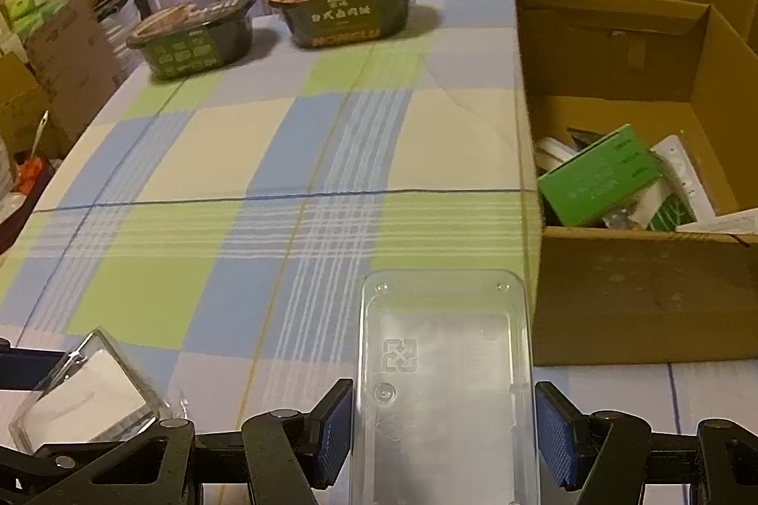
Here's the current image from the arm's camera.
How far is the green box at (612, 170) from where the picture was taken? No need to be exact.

~9 inches.

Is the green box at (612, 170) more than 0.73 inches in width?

Yes.

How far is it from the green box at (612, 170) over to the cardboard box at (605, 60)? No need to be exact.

~13 inches.

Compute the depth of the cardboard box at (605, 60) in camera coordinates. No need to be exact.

~19 inches.

